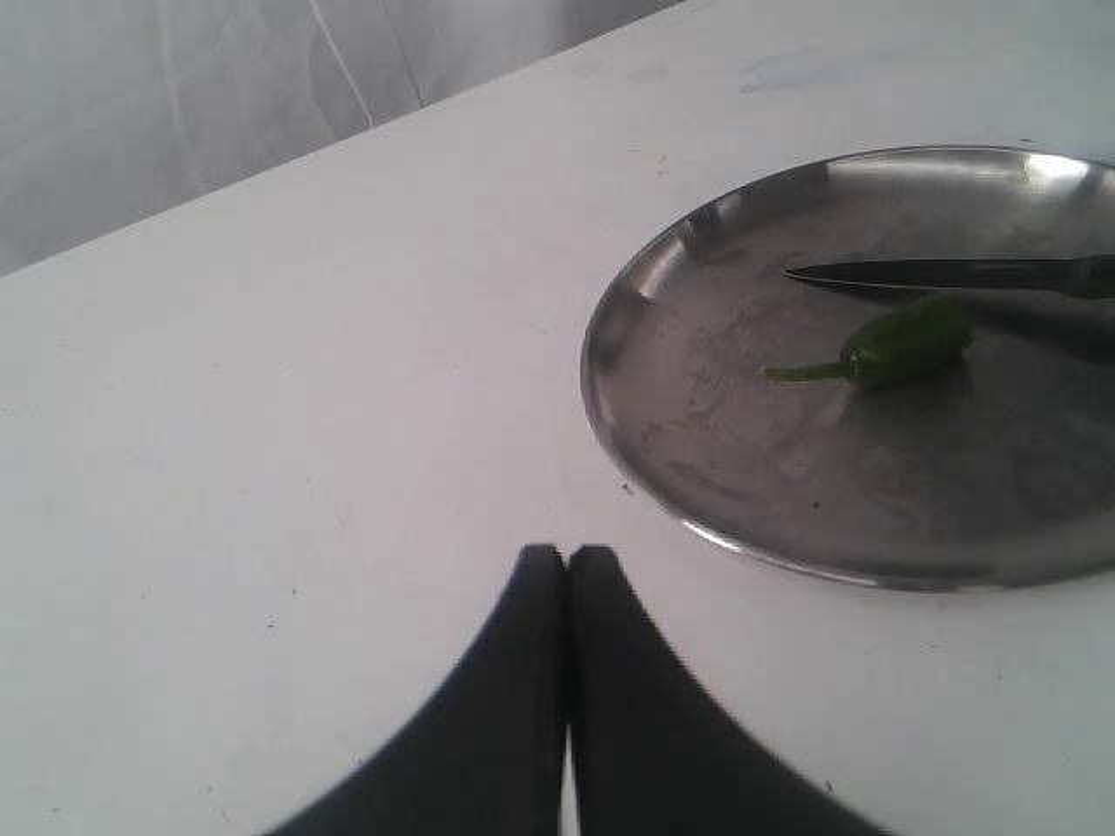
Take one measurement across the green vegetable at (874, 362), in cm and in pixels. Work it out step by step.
Physical size: about 2.1 cm
Edge pixels: (859, 328), (885, 387)
Size in the image = sqrt((885 - 859)^2 + (387 - 328)^2) = 64 px
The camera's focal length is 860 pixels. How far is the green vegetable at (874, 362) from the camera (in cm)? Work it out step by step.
Depth = focal length * physical size / size in the image = 860 * 2.1 / 64 = 28.2 cm
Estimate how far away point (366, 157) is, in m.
0.64
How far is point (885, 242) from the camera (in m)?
0.37
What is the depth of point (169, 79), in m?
0.66
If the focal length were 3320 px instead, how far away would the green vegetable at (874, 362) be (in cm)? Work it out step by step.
Depth = focal length * physical size / size in the image = 3320 * 2.1 / 64 = 108.9 cm
